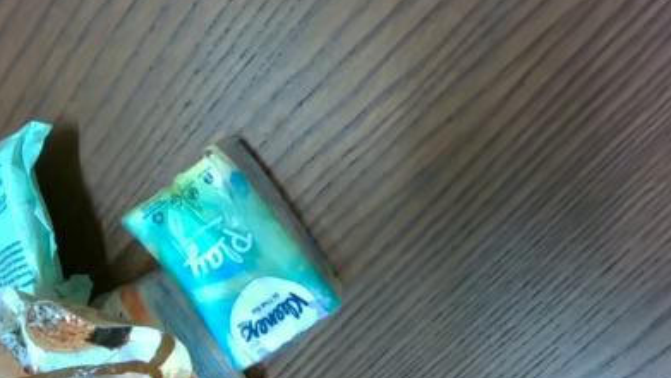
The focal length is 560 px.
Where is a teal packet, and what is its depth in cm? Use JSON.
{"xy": [215, 225], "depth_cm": 19.7}
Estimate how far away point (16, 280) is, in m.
0.210
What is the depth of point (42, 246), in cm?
20.8
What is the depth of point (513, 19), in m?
0.195
